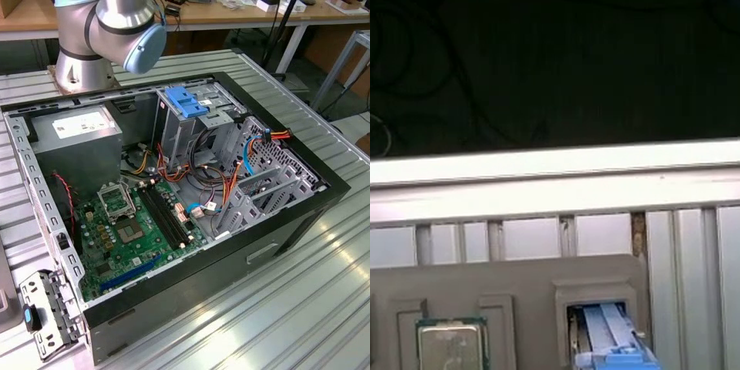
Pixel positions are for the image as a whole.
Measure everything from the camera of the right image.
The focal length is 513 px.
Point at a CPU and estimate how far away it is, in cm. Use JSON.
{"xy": [452, 355], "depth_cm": 26.2}
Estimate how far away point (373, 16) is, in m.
1.10
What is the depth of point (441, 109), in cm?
110.4
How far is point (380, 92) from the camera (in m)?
1.10
